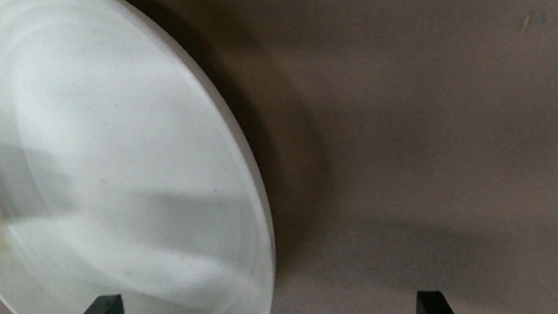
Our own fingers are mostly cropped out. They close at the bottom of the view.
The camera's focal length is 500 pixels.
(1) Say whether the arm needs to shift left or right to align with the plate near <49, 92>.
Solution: Left, judging by the image.
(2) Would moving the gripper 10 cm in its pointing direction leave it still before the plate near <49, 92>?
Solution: No.
